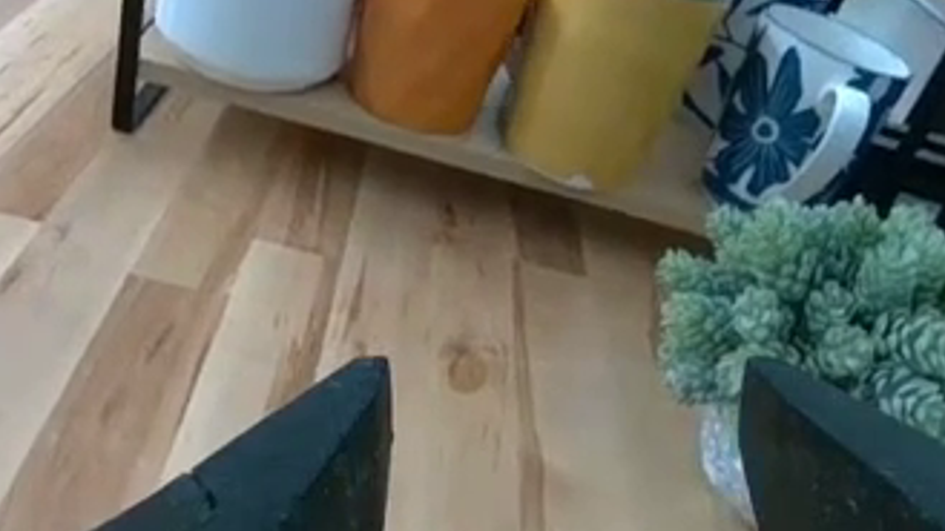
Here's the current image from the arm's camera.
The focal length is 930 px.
### Please say if the thin wooden tray at pixel (664, 199) is on the left or right of the tool.
a: right b: left
a

### Q: how far are the fingertips from the blue-grey mug at pixel (817, 87)?
a: 16.1 inches b: 24.1 inches
a

